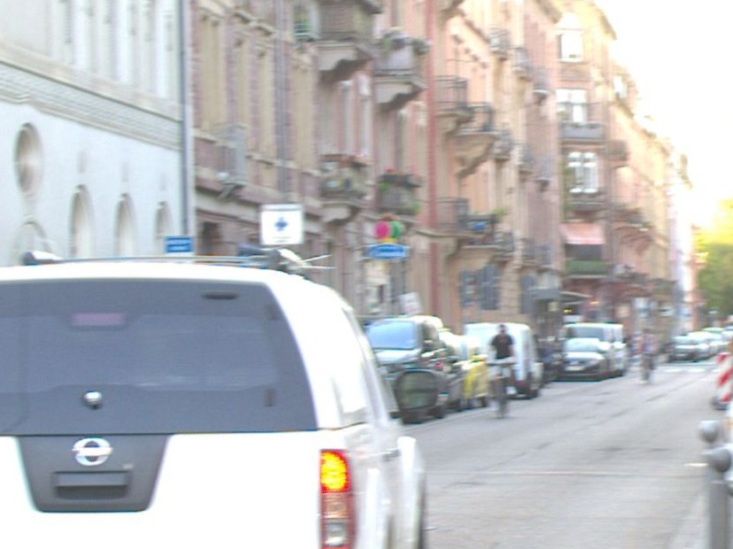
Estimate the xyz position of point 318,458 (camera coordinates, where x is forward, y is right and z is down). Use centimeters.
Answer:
(972, -15, 59)

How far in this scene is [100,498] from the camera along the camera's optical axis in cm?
970

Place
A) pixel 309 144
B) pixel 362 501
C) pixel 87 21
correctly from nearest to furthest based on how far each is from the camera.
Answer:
pixel 362 501, pixel 87 21, pixel 309 144

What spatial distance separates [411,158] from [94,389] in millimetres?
67978

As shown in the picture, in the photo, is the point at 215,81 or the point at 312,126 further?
the point at 312,126

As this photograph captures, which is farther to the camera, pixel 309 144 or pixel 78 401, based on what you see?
pixel 309 144

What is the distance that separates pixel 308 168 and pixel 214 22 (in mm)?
10213

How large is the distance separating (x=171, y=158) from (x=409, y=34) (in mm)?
27779

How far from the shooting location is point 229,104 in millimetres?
54798

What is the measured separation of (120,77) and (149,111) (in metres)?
2.20

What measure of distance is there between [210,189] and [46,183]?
10.4 meters

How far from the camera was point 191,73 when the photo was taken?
51846 millimetres

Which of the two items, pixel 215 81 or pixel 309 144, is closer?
pixel 215 81

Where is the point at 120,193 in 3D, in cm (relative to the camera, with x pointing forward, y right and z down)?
(4612, -372, -122)

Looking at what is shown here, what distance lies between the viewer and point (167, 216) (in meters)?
49.5

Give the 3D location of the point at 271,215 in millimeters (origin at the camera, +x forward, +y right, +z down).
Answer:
(58493, -1830, -1130)

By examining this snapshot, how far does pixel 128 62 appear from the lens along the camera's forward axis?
154 ft

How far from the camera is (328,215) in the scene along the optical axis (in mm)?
59810

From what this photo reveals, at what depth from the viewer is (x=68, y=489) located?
9754 millimetres

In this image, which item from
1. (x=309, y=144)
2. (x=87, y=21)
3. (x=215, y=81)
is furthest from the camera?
(x=309, y=144)

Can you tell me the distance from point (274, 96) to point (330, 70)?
21.4ft

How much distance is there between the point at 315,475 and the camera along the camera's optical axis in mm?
9688

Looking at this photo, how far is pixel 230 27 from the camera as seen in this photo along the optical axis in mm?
54936
